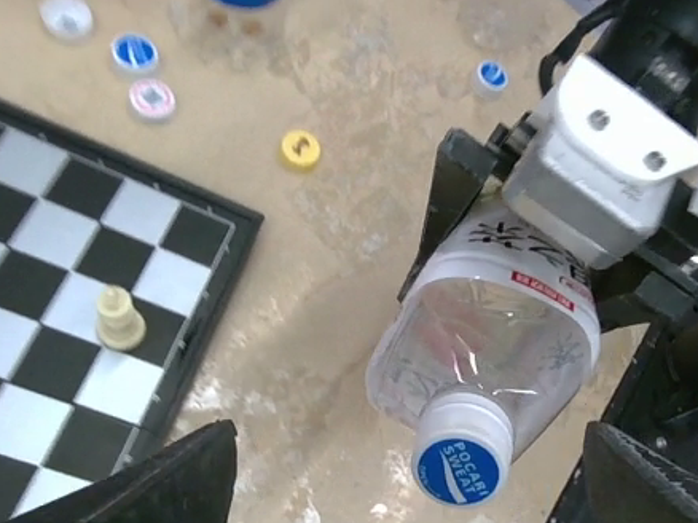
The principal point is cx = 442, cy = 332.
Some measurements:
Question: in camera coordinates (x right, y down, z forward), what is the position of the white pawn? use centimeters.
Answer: (-17.3, -0.3, 33.1)

